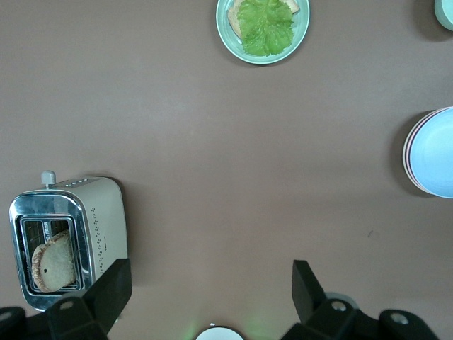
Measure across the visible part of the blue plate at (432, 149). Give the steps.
Physical span ≈ 16.5 cm
Edges: (431, 117), (431, 192)
Span in the image = 192 − 117 = 75 px
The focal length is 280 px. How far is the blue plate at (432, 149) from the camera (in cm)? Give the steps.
Depth = focal length × physical span / span in the image = 280 × 16.5 / 75 = 61.6 cm
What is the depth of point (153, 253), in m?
0.703
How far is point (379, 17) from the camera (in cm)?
59.3
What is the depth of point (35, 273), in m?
0.494
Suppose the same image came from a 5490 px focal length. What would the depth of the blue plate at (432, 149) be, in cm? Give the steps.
Depth = focal length × physical span / span in the image = 5490 × 16.5 / 75 = 1207.8 cm
